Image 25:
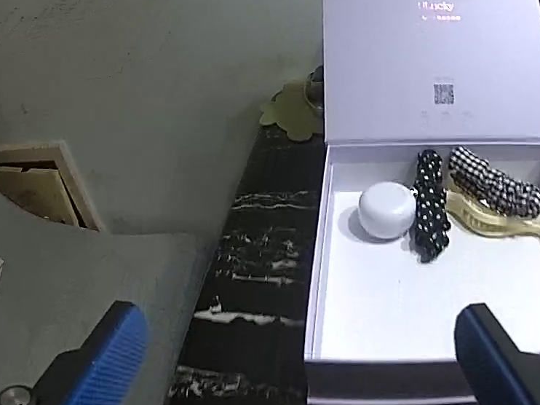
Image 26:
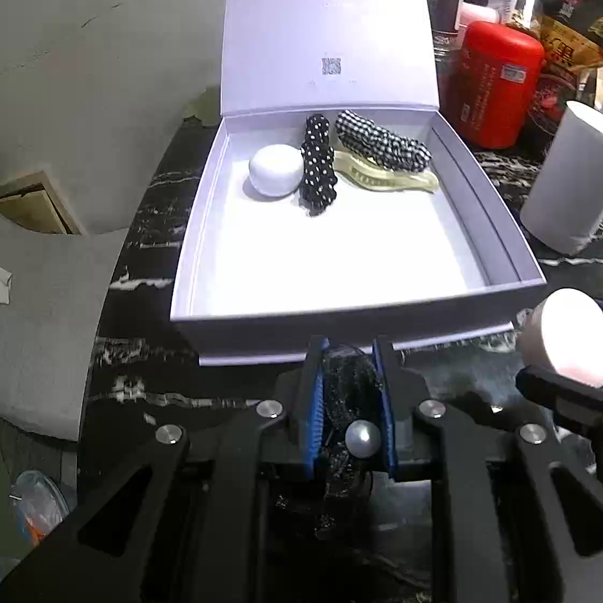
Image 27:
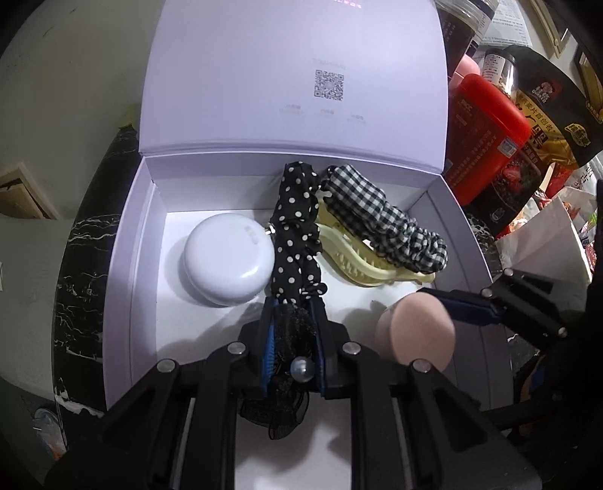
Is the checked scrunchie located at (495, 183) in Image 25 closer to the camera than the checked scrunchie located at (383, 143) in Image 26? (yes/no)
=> no
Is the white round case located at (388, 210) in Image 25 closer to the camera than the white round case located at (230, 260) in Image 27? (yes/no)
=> no
